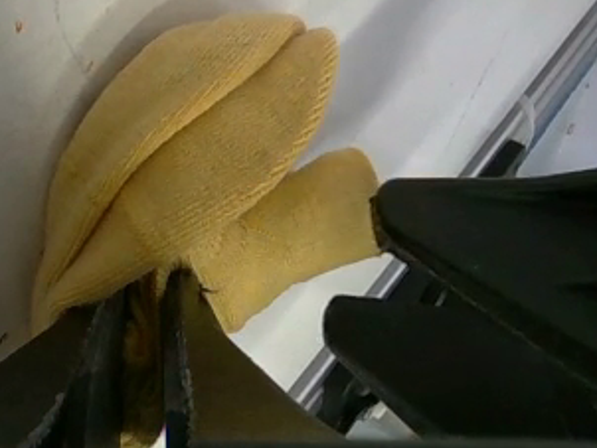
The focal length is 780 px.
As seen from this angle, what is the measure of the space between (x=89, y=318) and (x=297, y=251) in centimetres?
5.7

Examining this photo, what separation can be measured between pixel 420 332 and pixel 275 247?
48 millimetres

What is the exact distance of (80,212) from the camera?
0.384ft

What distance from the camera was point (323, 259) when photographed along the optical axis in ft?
0.53

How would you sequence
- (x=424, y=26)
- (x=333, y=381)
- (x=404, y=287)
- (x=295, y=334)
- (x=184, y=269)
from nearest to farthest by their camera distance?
(x=184, y=269)
(x=424, y=26)
(x=295, y=334)
(x=333, y=381)
(x=404, y=287)

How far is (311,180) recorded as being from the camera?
161mm

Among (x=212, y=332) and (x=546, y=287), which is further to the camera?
(x=546, y=287)

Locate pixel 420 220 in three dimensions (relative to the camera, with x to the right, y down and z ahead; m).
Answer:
(0.022, -0.001, 0.149)

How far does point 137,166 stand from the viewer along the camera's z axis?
0.12 meters

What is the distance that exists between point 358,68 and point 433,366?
0.271 ft

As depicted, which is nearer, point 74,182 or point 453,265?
point 74,182

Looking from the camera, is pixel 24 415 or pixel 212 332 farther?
pixel 212 332

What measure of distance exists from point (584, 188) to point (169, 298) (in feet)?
0.27

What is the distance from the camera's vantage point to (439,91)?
0.967 feet

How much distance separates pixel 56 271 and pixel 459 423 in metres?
0.10

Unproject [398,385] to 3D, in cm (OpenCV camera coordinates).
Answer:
(2.1, 3.5, 17.5)

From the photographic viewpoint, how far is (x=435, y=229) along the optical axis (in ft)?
0.48

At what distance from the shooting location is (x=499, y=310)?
0.463 feet

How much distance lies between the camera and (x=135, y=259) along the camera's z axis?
117 mm

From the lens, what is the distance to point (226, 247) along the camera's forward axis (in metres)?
0.15

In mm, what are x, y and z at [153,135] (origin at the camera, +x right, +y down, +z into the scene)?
(-22, -13, 115)

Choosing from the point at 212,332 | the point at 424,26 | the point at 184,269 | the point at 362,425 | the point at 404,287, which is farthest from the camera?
the point at 362,425

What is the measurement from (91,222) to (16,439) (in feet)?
0.18
